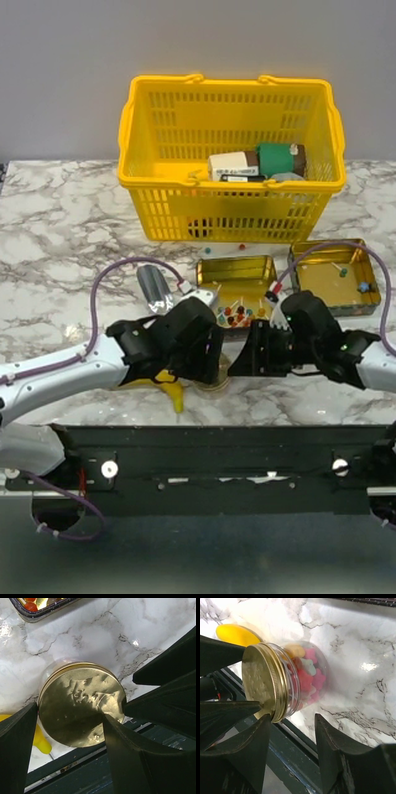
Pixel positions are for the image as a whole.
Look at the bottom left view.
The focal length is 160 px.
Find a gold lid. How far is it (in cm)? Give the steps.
Position in the image: (80, 700)
Endpoints: (76, 746), (86, 662)
Apparent span = sqrt((86 - 76)**2 + (746 - 662)**2) = 85 px
Actual span ~ 8.3 cm
Depth = focal length * actual span / apparent span = 160 * 8.3 / 85 = 15.6 cm
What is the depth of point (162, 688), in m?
0.12
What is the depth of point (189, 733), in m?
0.12
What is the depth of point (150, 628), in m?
0.22
